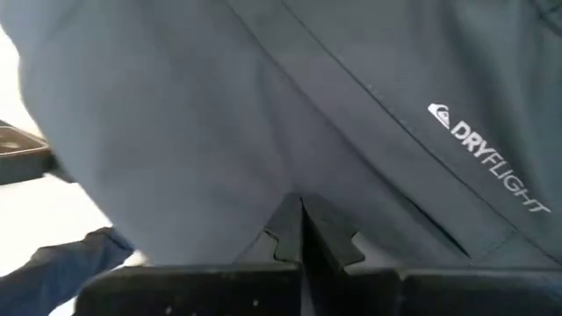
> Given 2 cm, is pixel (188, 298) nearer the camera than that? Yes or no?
no
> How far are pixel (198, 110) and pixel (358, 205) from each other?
approx. 6.5 cm
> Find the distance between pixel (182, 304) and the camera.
approx. 3.6 cm
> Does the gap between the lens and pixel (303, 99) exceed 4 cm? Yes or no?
yes
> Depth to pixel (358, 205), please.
approx. 9.4 cm
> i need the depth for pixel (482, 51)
approx. 9.4 cm
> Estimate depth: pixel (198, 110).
approx. 10.3 cm
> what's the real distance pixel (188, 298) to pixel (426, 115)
approx. 8.7 cm
